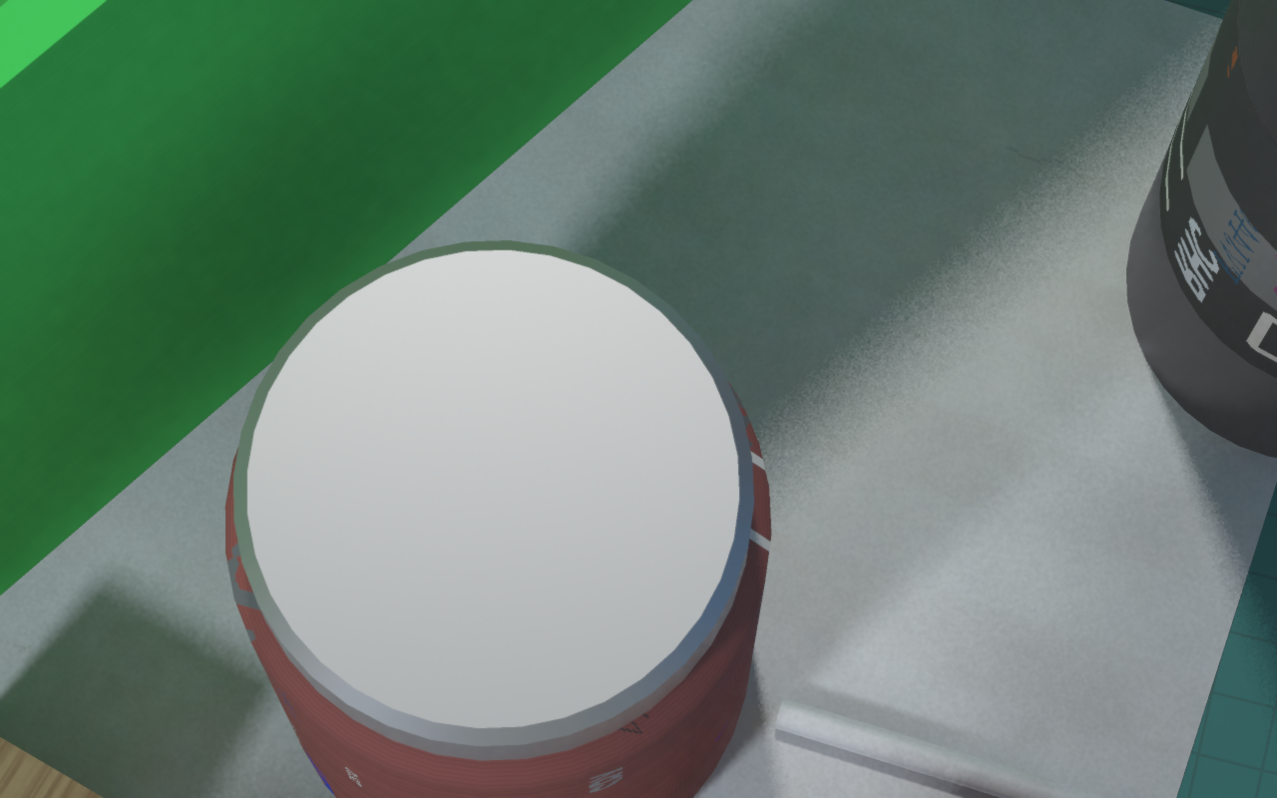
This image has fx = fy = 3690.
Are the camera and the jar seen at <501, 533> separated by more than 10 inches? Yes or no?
Yes.
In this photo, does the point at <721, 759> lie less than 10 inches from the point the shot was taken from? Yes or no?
No.
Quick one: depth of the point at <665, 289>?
23.9 inches or so.
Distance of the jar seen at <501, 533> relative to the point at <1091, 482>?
Roughly 5.8 inches.
